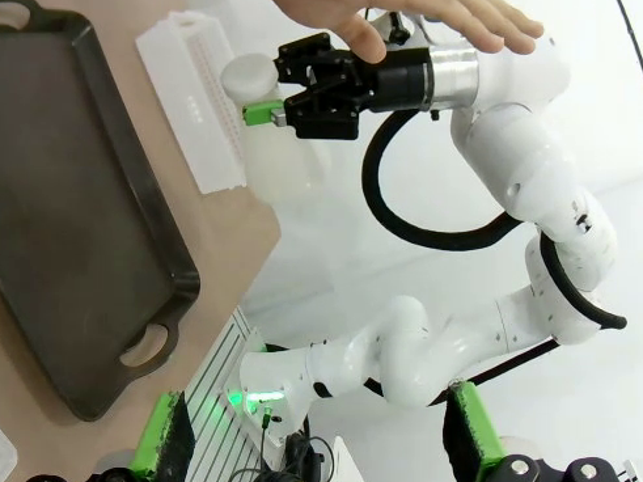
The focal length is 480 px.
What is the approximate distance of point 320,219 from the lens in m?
1.764

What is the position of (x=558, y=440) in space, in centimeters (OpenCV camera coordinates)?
(109.9, 90.4, 186.6)

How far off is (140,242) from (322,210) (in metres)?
1.236

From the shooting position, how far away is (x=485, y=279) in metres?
1.729

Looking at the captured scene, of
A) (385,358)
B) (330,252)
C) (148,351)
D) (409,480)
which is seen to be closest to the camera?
(148,351)

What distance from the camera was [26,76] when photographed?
0.408m

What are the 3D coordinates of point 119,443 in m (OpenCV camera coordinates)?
(-0.193, 0.194, 0.400)

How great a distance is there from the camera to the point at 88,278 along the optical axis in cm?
43.3

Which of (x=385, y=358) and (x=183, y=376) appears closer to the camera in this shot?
(x=183, y=376)

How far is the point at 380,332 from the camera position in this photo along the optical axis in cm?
94.4

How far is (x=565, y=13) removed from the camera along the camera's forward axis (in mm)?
1295

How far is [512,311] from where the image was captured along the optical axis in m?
0.808

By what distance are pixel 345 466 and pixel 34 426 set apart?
1222mm

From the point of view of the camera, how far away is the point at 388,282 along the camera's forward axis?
1817 millimetres

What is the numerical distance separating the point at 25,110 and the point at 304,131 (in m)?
0.281

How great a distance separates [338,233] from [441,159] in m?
0.471

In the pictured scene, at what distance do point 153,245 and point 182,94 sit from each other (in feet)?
0.806

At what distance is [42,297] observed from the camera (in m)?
0.366

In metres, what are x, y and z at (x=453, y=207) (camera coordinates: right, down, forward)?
(0.474, -0.121, 1.658)

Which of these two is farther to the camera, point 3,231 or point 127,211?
point 127,211

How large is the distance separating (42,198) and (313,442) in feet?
3.400

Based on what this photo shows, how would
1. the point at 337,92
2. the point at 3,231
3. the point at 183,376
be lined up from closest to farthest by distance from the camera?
the point at 3,231 → the point at 337,92 → the point at 183,376

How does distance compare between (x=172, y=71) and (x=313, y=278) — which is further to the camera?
(x=313, y=278)
